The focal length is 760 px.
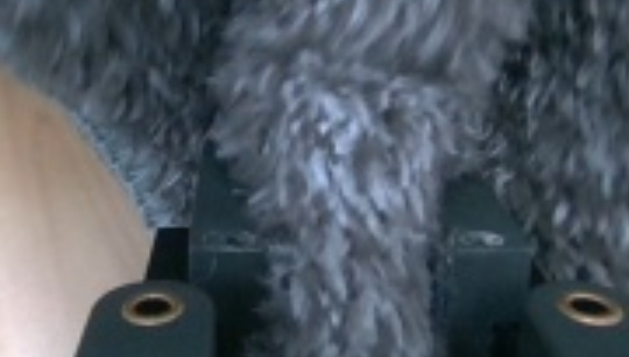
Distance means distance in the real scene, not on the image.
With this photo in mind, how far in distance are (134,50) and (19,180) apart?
5.29 inches

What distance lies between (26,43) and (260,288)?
0.124ft

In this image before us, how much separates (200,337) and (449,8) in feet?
0.142

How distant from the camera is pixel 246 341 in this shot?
3.08 inches

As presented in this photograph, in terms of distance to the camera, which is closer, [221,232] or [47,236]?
[221,232]

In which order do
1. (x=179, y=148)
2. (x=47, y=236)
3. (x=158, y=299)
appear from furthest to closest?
1. (x=47, y=236)
2. (x=179, y=148)
3. (x=158, y=299)

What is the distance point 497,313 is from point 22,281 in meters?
0.152

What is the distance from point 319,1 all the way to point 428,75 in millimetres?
14

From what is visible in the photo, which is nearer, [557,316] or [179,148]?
[557,316]

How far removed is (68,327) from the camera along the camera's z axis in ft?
0.623

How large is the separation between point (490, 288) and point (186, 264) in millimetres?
33

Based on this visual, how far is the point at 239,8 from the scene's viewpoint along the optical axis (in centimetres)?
8.7

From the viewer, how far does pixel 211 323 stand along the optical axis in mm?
69

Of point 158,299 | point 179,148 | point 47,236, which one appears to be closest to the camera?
point 158,299

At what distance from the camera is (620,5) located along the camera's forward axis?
9.2 cm

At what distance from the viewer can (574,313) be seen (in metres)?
0.074

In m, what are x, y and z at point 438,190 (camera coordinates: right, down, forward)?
(0.013, 0.001, 0.082)

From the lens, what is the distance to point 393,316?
7.5 cm

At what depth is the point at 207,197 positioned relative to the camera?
0.272 feet

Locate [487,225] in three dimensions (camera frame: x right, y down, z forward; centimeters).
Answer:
(1.8, 0.5, 7.9)

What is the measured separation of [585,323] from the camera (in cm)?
7.2

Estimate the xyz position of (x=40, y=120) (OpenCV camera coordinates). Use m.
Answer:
(-0.079, -0.017, 0.213)
